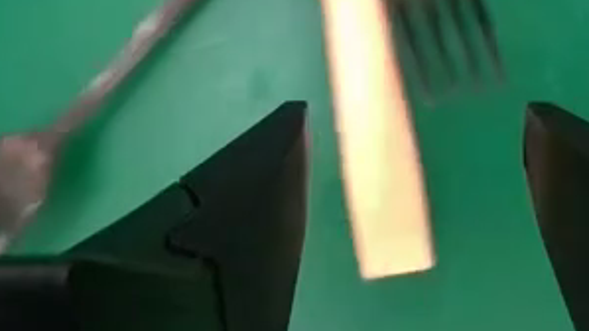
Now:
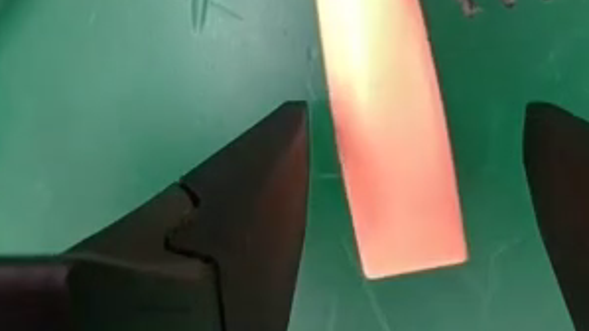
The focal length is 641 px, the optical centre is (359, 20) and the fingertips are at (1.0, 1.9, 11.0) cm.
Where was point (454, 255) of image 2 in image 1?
[426, 261]
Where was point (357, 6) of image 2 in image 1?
[361, 85]
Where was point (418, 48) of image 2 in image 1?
[402, 116]
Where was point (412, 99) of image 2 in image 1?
[398, 149]
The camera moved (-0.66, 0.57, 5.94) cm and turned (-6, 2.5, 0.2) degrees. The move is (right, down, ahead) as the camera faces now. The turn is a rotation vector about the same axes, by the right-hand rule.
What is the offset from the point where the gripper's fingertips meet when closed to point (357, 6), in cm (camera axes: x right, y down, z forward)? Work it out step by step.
In image 1: (361, 85)
Lens distortion: small
Without the rotation = (361, 85) rotated by (6, -2.5, -0.2) degrees = (333, 18)
Disparity in x = 333 - 357 = -24 px
Pixels from centre = 333 - 359 = -26 px
Depth = (focal length * move right - pixels from centre * move ahead) / disparity = (641 * (-0.66) - (-26) * 5.94) / (-24) = (-423.06 - (-154.44)) / (-24) = -268.62 / (-24) = 11.2 cm
Right of the camera = (x - centre x) * depth / focal length = (357 - 359) * 11.2 / 641 = 0.0 cm
Down from the camera = (y - centre y) * depth / focal length = (6 - 20) * 11.2 / 641 = -0.2 cm
From the fingertips = (right, down, depth) - fingertips = (0.0, -0.2, 11.2) - (1.0, 1.9, 11.0) = (-1.0, -2.1, 0.2) cm
Would the fingertips close on that exact spot? no
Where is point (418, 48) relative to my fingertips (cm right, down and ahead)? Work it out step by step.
In image 1: (402, 116)
Lens distortion: small
Without the rotation = (402, 116) rotated by (6, -2.5, -0.2) degrees = (374, 48)
Disparity in x = 374 - 418 = -44 px
Pixels from centre = 374 - 359 = 15 px
Depth = (focal length * move right - pixels from centre * move ahead) / disparity = (641 * (-0.66) - 15 * 5.94) / (-44) = (-423.06 - 89.1) / (-44) = -512.16 / (-44) = 11.6 cm
Right of the camera = (x - centre x) * depth / focal length = (418 - 359) * 11.6 / 641 = 1.1 cm
Down from the camera = (y - centre y) * depth / focal length = (48 - 20) * 11.6 / 641 = 0.5 cm
From the fingertips = (right, down, depth) - fingertips = (1.1, 0.5, 11.6) - (1.0, 1.9, 11.0) = (0.1, -1.4, 0.6) cm
Would the fingertips close on that exact spot? maybe
